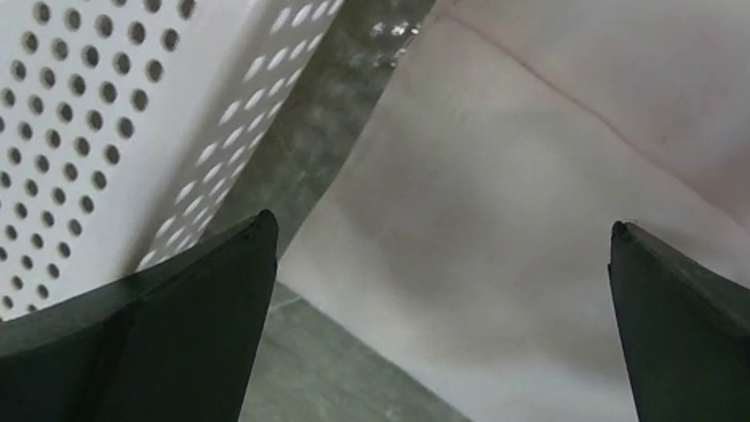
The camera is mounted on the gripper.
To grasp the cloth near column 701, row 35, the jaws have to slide right.
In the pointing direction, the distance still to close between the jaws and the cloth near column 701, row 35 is 4cm.
